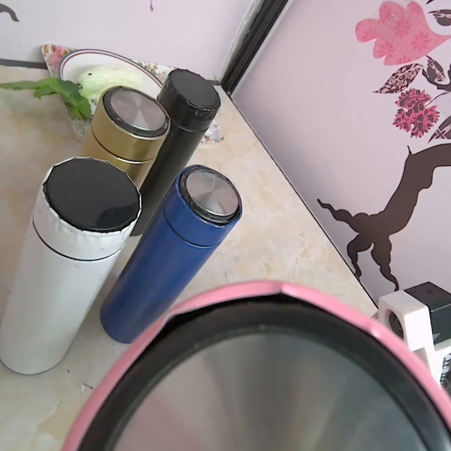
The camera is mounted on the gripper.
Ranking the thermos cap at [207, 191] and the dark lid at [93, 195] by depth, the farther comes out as the thermos cap.
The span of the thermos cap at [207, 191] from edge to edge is 5.6 cm.
